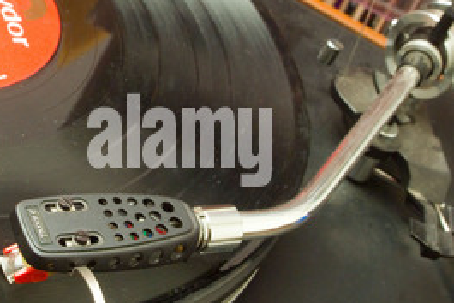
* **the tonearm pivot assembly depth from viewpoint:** 504 millimetres
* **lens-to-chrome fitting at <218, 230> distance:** 503 millimetres
